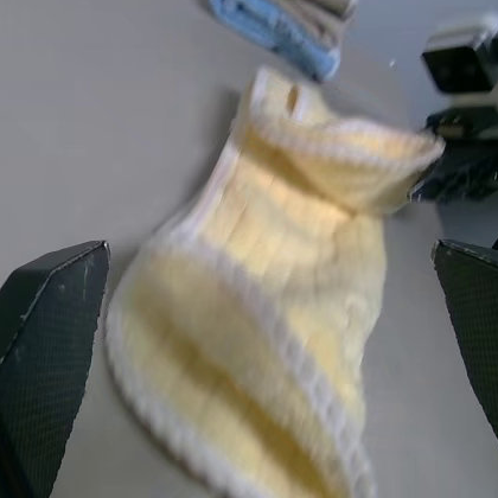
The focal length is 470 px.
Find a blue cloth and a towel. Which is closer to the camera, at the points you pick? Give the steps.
Blue cloth: at (241, 8), depth ≈ 49.5 cm
Towel: at (243, 311), depth ≈ 14.4 cm
Comparison: 14.4 < 49.5
Closer: towel
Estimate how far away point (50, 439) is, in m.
0.07
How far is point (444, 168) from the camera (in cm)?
29.2
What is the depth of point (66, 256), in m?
0.09
